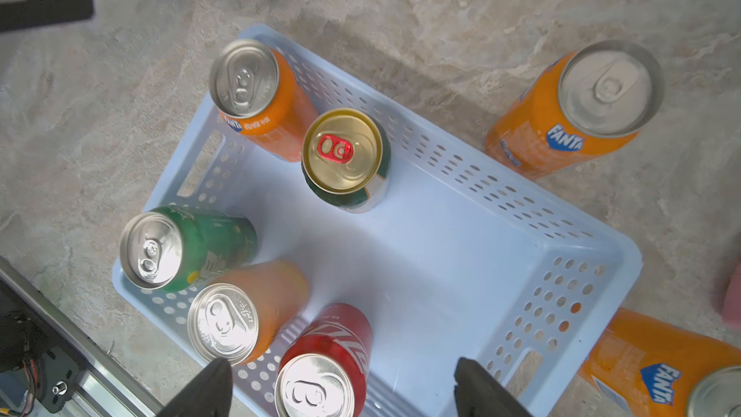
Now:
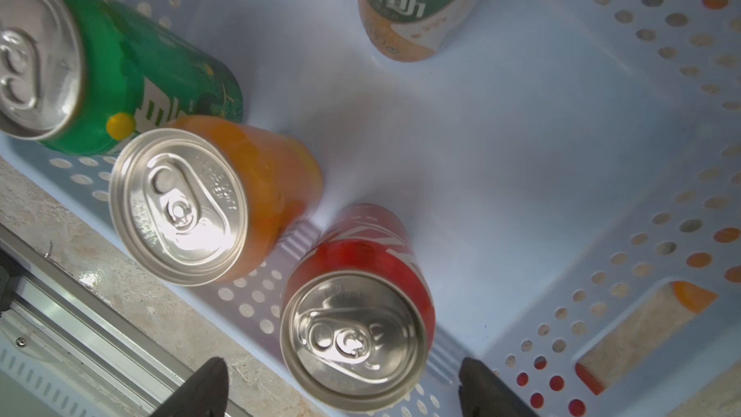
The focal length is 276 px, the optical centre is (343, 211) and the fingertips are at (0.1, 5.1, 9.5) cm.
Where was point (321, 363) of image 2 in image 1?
[298, 412]
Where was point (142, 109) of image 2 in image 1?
[204, 266]
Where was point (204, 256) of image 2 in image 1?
[234, 349]
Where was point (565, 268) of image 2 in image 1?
[483, 344]
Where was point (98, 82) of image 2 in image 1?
[187, 258]
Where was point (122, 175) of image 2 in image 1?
[195, 308]
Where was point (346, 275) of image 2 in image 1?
[311, 355]
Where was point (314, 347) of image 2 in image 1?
[294, 401]
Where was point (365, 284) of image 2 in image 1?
[321, 360]
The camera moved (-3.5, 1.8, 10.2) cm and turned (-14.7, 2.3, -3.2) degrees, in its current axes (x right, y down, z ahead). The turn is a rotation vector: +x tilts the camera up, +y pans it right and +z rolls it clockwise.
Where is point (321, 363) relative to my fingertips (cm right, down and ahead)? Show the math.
Match in image 1: (298, 412)
Lens distortion: small, but non-square pixels can throw off triangulation
Estimated depth ~ 10.7 cm
Right of the camera ~ -0.8 cm
Down from the camera ~ 5.5 cm
From the fingertips = (right, down, depth) - fingertips = (-0.8, 5.5, 10.7) - (0.1, 5.1, 9.5) = (-0.9, 0.4, 1.2) cm
Between the fingers? maybe
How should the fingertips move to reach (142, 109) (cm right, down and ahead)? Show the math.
Match in image 1: (204, 266)
Lens distortion: small, but non-square pixels can throw off triangulation
Estimated depth ~ 11.8 cm
Right of the camera ~ -8.6 cm
Down from the camera ~ -4.1 cm
From the fingertips = (right, down, depth) - fingertips = (-8.6, -4.1, 11.8) - (0.1, 5.1, 9.5) = (-8.7, -9.2, 2.3) cm
Between the fingers? no
